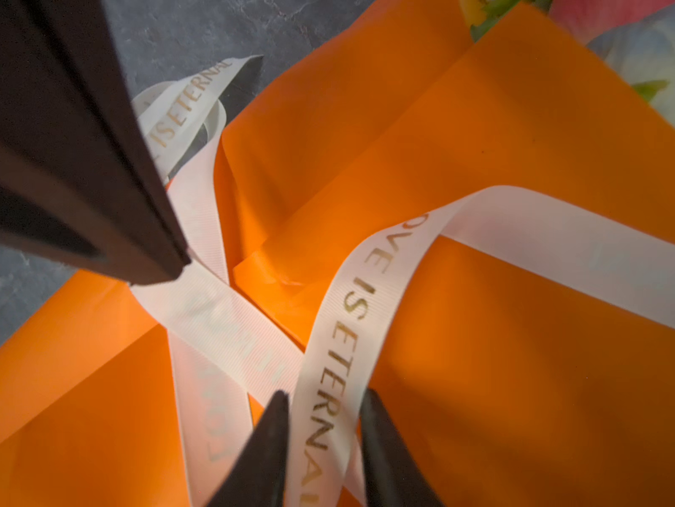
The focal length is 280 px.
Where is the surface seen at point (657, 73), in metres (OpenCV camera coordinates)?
(0.112, -0.059, 0.104)

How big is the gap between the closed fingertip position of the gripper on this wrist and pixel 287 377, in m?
0.018

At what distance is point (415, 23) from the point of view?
13.0cm

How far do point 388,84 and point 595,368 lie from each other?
0.125m

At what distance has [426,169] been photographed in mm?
116

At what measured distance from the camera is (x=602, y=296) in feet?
0.325

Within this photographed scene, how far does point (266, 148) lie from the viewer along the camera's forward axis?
0.136m

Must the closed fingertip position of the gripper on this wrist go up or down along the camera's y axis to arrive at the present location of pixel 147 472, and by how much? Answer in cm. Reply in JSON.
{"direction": "down", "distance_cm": 2.8}

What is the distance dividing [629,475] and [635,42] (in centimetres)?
13.8

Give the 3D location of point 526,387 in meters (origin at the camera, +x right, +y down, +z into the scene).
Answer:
(0.062, 0.041, 0.099)

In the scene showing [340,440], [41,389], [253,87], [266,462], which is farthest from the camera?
[253,87]

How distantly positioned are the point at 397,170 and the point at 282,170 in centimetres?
5.2

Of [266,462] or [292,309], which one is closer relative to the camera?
[266,462]

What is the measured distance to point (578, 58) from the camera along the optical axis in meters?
0.112

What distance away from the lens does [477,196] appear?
109mm

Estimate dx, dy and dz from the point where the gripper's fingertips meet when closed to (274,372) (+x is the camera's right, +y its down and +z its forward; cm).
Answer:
(-1.8, -0.6, 1.3)

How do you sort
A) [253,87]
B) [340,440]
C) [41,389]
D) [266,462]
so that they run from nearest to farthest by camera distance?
[266,462] < [340,440] < [41,389] < [253,87]

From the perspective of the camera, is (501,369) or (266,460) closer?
(266,460)

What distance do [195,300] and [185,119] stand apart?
0.336ft

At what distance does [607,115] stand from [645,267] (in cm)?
5.2

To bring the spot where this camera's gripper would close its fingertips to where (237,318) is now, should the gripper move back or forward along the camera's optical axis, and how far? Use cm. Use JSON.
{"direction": "forward", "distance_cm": 1.8}

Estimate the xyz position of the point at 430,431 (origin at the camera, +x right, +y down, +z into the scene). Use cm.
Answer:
(3.2, 5.7, 10.1)

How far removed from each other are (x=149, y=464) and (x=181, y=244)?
87 mm

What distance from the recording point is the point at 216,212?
126 mm

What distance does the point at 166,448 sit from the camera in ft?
0.346

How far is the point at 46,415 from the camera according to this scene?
0.106m

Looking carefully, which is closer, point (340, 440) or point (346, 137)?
point (340, 440)
